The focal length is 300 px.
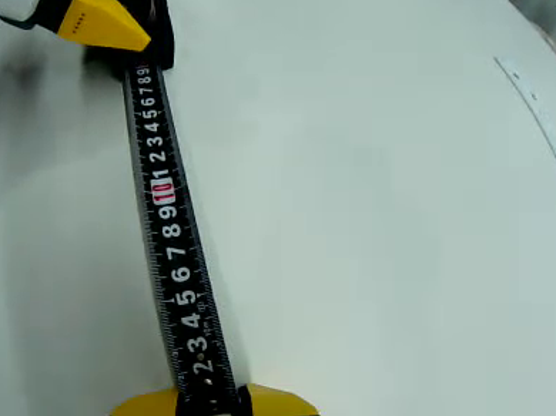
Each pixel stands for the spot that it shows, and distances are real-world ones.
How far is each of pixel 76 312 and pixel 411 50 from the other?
1.030ft

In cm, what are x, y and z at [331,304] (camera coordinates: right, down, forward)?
(2.7, 4.5, 13.7)

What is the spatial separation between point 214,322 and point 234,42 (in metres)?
0.184

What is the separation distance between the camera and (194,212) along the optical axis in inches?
5.04

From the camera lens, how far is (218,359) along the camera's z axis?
0.344 feet

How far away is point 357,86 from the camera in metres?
0.192

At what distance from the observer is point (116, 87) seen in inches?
6.46

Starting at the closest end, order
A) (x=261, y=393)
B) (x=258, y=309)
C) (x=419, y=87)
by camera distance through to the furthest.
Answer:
(x=261, y=393), (x=258, y=309), (x=419, y=87)

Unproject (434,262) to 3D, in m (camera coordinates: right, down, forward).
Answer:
(0.091, 0.028, 0.155)

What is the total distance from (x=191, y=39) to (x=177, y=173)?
123 mm

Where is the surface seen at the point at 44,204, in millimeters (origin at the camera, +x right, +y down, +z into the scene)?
(-126, -6, 130)

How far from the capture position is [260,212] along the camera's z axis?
14.7 centimetres

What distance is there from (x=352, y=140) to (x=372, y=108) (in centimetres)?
3.5

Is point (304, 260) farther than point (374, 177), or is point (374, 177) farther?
point (374, 177)

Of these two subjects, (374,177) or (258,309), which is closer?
(258,309)

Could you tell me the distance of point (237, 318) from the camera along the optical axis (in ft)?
0.417

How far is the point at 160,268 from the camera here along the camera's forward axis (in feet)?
0.371

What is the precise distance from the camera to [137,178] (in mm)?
128

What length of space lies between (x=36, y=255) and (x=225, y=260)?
0.337 feet

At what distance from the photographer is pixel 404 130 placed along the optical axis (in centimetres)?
18.5

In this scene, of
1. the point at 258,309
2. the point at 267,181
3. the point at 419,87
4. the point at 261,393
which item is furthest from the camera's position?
the point at 419,87

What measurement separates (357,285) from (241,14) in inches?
8.42
